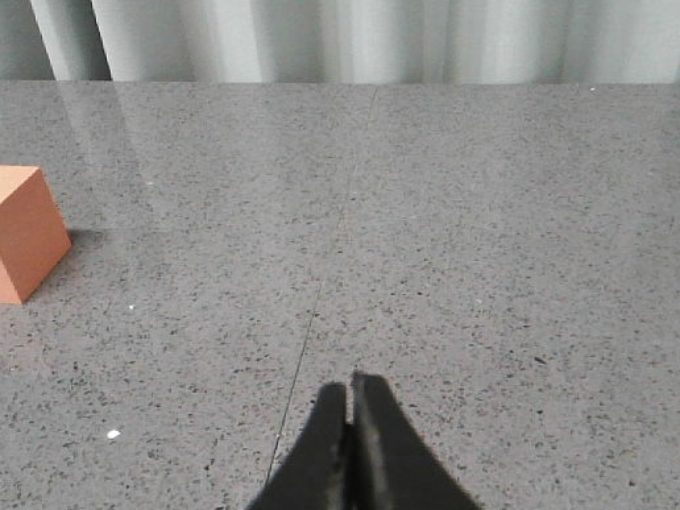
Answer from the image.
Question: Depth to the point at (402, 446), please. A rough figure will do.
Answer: 3 in

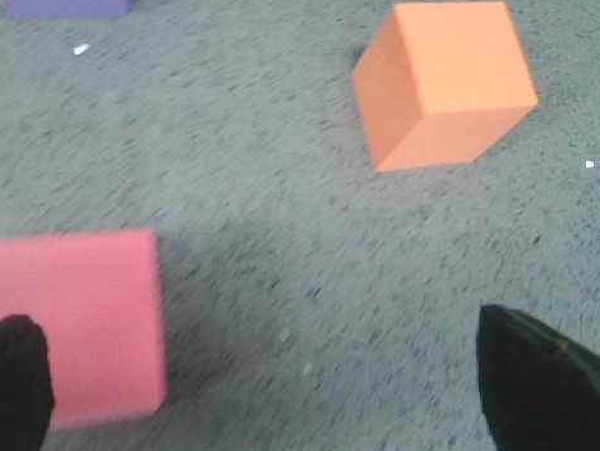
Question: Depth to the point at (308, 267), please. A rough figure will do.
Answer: 12 in

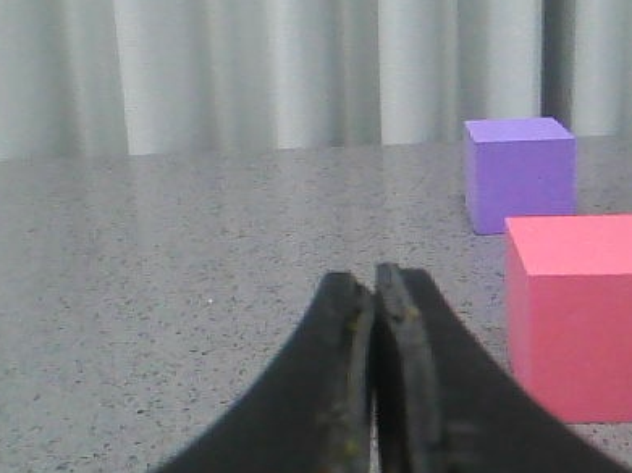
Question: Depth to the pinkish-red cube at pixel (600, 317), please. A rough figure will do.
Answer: 11 in

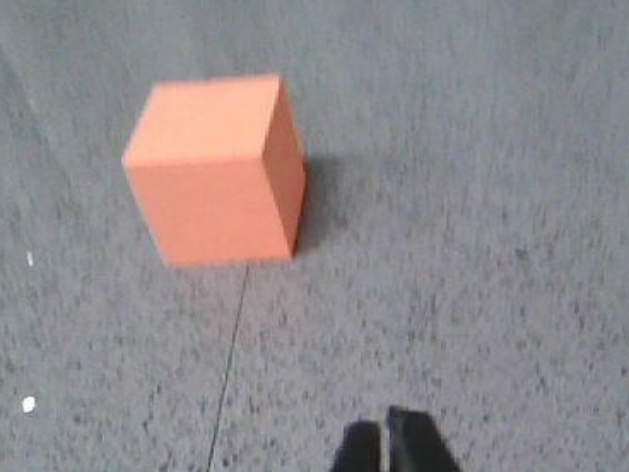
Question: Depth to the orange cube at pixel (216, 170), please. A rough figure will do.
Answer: 14 in

